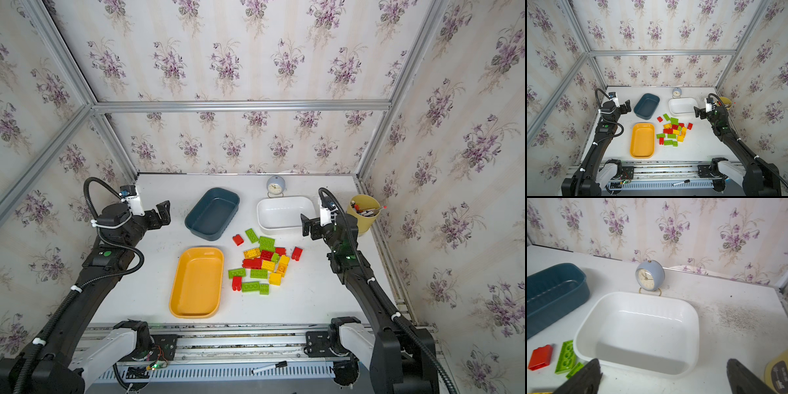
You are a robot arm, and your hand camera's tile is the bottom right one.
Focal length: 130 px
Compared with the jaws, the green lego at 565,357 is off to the left.
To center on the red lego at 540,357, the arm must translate left.
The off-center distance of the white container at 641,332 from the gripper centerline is 2.0 inches to the left.
